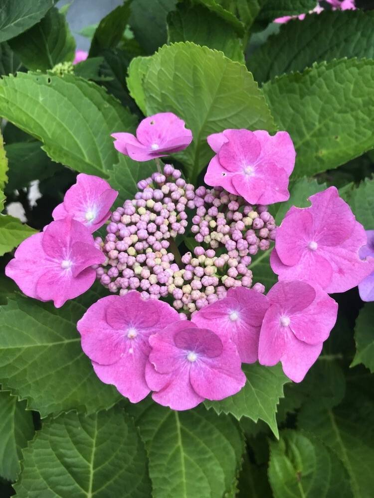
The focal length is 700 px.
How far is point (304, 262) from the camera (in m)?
0.288
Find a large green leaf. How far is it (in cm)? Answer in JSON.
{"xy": [203, 96], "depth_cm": 31.4}
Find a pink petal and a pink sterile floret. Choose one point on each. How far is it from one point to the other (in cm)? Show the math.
Pink petal: at (218, 373), depth ≈ 28.0 cm
Pink sterile floret: at (123, 338), depth ≈ 28.7 cm
Offset across the image ≈ 4.1 cm
Depth offset = 28.7 - 28.0 = 0.7 cm
Total distance = √(offset across the image² + depth offset²) = √(4.1² + 0.7²) = 4.2 cm
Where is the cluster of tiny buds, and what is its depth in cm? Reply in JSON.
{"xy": [170, 221], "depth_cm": 30.8}
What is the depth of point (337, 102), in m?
0.343
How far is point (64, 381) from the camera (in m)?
0.314
